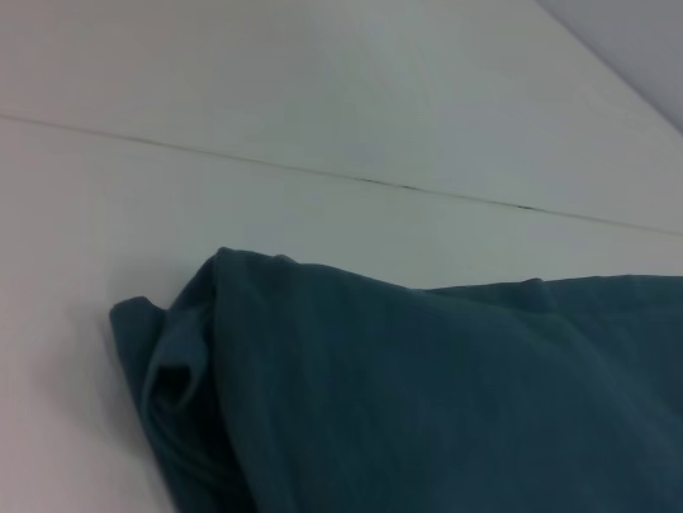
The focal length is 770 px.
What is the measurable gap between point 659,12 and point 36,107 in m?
0.89

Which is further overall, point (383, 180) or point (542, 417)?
point (383, 180)

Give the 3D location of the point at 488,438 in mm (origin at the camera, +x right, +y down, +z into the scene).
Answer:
(62, 78, 333)

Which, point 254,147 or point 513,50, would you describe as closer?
point 254,147

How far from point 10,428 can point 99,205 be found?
0.12m

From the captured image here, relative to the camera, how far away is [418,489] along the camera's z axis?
0.947 feet

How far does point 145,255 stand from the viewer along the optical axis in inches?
12.46

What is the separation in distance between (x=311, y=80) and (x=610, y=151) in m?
0.36

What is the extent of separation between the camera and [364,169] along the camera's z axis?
47.5 centimetres

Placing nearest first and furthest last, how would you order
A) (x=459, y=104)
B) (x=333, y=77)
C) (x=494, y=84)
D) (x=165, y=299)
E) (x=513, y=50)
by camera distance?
(x=165, y=299) → (x=333, y=77) → (x=459, y=104) → (x=494, y=84) → (x=513, y=50)

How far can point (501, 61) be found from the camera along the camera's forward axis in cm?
81.9

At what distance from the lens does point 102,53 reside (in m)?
0.42

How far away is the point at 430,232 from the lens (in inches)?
17.87

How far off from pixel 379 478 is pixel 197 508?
72 mm

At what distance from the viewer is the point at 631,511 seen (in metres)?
0.34

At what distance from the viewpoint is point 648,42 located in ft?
3.37

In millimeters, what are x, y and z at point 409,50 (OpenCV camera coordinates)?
(61, -186, 697)
